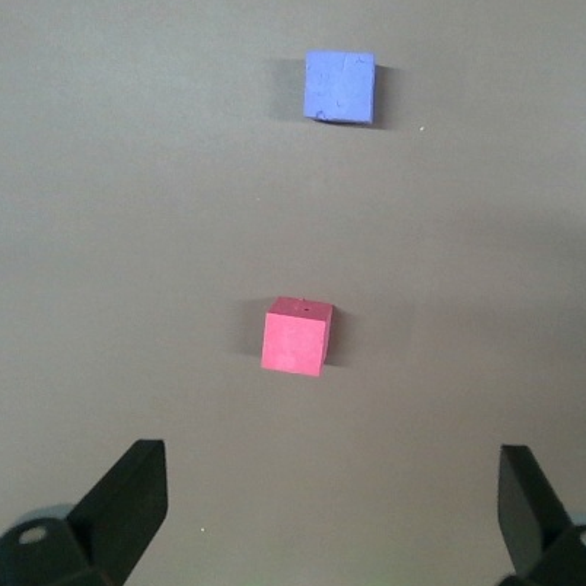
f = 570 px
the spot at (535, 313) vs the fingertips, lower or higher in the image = higher
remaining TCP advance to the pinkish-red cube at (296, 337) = 39.1 cm
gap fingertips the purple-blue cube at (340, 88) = 40.9 cm
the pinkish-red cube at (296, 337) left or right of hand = left
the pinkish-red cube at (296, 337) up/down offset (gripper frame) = down 4.6 cm
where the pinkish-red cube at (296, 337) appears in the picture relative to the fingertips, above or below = above
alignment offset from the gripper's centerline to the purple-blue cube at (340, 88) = left 1.6 cm, up 18.9 cm
